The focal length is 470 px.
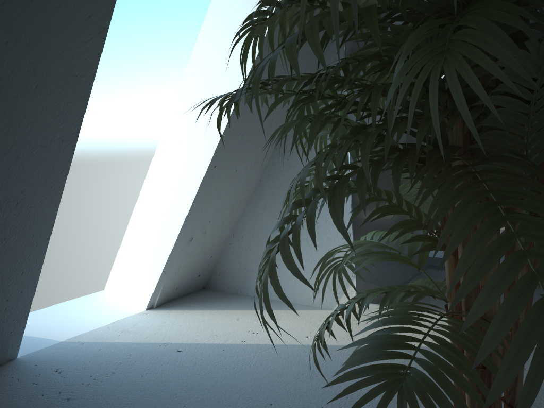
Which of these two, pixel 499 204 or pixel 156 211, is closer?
pixel 499 204

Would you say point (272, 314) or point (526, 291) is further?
point (272, 314)

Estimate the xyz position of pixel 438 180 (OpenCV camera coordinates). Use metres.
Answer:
(0.20, -0.03, 0.58)

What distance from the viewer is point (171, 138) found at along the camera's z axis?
2.21 meters

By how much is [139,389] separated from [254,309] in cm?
85

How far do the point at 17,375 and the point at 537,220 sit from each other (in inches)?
76.1

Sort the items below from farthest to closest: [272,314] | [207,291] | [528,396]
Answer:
[207,291]
[272,314]
[528,396]

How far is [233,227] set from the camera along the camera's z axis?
2615 millimetres

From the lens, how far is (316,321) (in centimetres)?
216

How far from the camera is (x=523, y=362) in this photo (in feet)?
1.28

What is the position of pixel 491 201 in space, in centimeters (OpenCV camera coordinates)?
(24, 0, 52)

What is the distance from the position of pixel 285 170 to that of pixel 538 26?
5.98 ft

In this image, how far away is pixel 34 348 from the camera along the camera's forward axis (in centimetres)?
206

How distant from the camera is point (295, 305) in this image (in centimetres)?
242

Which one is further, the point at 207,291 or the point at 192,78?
the point at 207,291

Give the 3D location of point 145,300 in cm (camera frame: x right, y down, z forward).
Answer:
(-67, 51, 249)

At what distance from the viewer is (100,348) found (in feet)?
6.64

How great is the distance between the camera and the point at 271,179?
244cm

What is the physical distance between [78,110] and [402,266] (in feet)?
4.71

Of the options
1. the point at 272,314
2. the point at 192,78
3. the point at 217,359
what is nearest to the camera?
the point at 272,314

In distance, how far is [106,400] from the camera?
1.57 m

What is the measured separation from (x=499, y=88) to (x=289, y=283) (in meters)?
2.00

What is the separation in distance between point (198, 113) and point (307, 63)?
1.78 ft
